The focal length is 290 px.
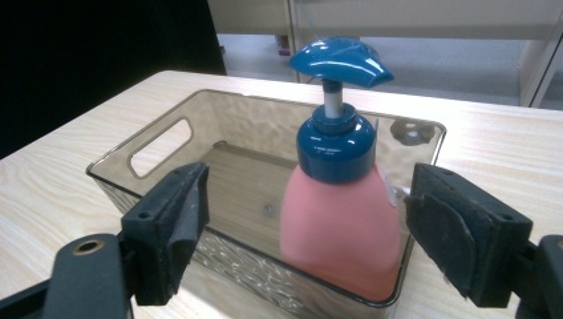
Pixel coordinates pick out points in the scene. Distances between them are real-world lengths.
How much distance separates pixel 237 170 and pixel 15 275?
0.231 m

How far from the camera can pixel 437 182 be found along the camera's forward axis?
84mm

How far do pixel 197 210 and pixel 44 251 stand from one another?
11.94 inches

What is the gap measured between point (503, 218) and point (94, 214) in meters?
0.363

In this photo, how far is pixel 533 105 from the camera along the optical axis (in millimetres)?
1300

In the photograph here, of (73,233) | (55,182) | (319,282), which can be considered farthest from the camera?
(55,182)

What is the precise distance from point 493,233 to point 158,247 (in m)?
0.076

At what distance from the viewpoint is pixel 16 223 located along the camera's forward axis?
326 millimetres

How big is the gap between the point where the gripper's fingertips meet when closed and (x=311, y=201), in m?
0.032

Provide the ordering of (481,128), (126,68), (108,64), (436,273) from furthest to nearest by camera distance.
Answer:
1. (126,68)
2. (108,64)
3. (481,128)
4. (436,273)

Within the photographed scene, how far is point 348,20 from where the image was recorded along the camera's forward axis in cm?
146.8

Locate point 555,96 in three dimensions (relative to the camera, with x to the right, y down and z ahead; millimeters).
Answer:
(1321, -303, 1382)

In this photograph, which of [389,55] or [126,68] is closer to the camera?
[126,68]

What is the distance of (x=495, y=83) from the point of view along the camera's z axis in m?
1.556

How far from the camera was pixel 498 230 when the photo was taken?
64 millimetres

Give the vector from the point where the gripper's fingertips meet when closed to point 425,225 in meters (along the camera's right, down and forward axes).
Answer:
(0.036, 0.014, -0.023)

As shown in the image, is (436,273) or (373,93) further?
(373,93)

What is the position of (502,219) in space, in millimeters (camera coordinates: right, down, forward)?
(49, 13, 64)

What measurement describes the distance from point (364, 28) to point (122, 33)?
1106 millimetres

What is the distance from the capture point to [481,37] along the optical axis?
1.264m

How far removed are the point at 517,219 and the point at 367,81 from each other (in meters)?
0.053

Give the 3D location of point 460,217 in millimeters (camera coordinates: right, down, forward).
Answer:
(47, 15, 75)

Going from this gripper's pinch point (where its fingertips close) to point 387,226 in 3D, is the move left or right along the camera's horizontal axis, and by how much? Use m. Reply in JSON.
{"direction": "right", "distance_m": 0.044}

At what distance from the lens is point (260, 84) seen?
0.509 meters

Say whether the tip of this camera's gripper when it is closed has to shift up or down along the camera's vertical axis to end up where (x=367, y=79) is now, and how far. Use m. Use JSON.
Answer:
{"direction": "up", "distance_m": 0.032}

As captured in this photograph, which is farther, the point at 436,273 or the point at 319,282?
the point at 436,273

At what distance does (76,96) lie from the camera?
984 millimetres
